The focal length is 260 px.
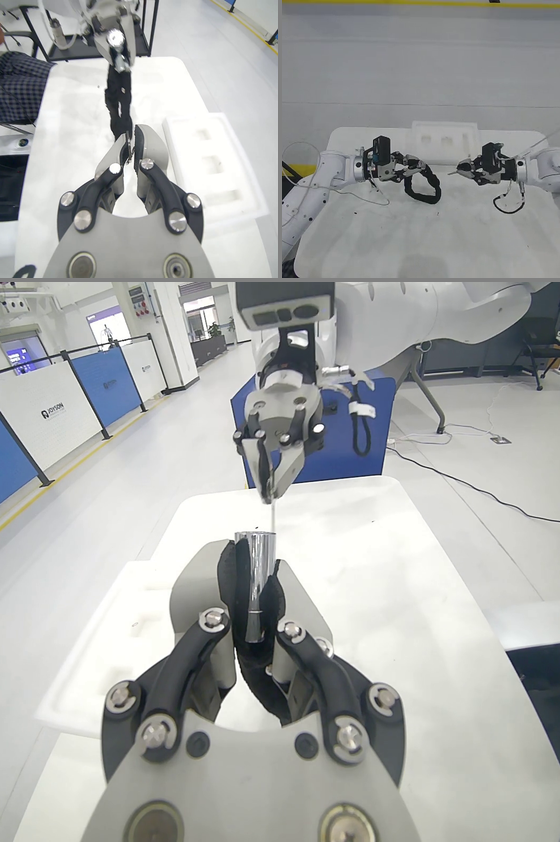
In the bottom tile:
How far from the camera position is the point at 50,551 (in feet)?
5.444

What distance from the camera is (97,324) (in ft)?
13.439

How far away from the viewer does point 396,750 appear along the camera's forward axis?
0.062 metres

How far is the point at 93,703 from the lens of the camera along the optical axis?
0.296 m

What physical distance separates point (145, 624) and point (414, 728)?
0.392 m

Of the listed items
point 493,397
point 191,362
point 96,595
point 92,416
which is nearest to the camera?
point 96,595

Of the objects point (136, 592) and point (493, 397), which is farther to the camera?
point (493, 397)

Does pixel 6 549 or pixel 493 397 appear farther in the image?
pixel 493 397

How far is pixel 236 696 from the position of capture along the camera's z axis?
32.5 centimetres

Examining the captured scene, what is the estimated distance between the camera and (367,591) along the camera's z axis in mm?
433

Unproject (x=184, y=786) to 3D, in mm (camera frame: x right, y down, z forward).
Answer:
(-20, 47, 49)

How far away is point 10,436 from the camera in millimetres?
2185

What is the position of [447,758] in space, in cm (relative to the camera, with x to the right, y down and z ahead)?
(17.8, 20.6, 26.2)

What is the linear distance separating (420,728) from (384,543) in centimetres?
31.8

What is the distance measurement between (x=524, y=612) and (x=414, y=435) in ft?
7.125

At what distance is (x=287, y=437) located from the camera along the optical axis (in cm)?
22.1

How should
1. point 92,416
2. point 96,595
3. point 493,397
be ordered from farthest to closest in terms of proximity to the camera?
1. point 92,416
2. point 493,397
3. point 96,595

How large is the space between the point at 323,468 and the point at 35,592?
5.891ft

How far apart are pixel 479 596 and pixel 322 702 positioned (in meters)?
1.343

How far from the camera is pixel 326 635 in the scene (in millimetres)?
91

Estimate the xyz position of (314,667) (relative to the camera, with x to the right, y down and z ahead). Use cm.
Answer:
(1.0, 3.2, 7.7)

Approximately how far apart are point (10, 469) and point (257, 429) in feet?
11.424

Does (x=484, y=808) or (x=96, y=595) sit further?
(x=96, y=595)
